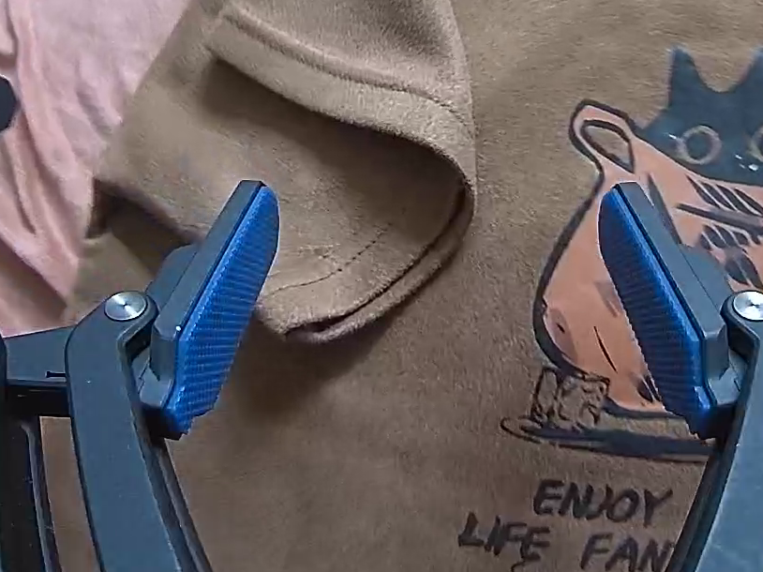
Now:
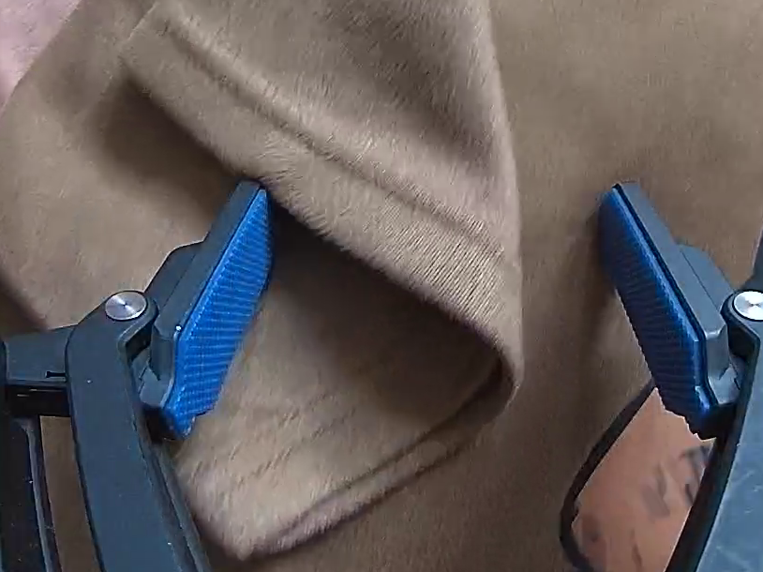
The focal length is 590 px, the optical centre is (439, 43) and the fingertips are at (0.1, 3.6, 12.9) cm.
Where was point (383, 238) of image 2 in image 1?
[381, 113]
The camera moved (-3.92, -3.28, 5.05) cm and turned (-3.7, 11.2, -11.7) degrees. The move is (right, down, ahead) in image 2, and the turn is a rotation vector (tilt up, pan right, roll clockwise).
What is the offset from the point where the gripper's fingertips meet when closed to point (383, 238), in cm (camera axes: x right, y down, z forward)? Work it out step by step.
Match in image 1: (381, 113)
Lens distortion: small
Without the rotation = (381, 113) rotated by (3.7, -11.2, 11.7) degrees = (252, 51)
Shift in y = 51 - 238 = -187 px
Pixels from centre = 51 - 43 = 8 px
Depth = (focal length * move down - pixels from centre * move ahead) / shift = (590 * (-3.28) - 8 * 5.05) / (-187) = (-1935.2 - 40.4) / (-187) = -1975.6 / (-187) = 10.6 cm
Right of the camera = (x - centre x) * depth / focal length = (383 - 439) * 10.6 / 590 = -1.0 cm
Down from the camera = (y - centre y) * depth / focal length = (238 - 43) * 10.6 / 590 = 3.5 cm
From the fingertips = (right, down, depth) - fingertips = (-1.0, 3.5, 10.6) - (0.1, 3.6, 12.9) = (-1.1, -0.1, -2.3) cm
Would the fingertips close on that exact spot? yes
